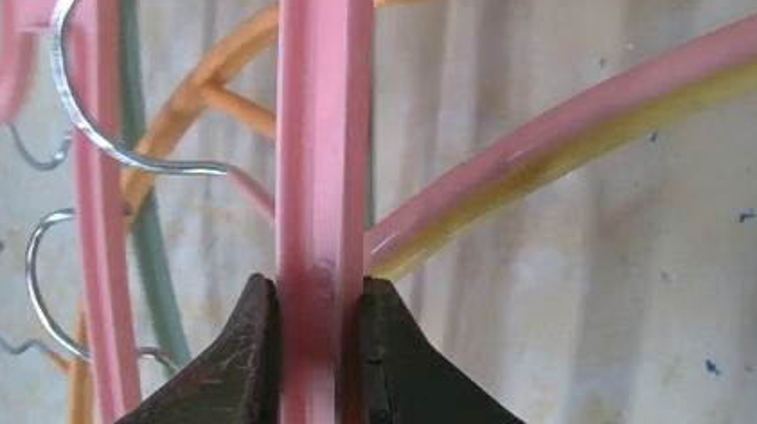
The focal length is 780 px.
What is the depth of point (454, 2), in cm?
22.2
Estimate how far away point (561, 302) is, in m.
0.203
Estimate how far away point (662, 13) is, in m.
0.180
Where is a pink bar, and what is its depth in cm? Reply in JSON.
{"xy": [310, 349], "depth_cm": 12.9}
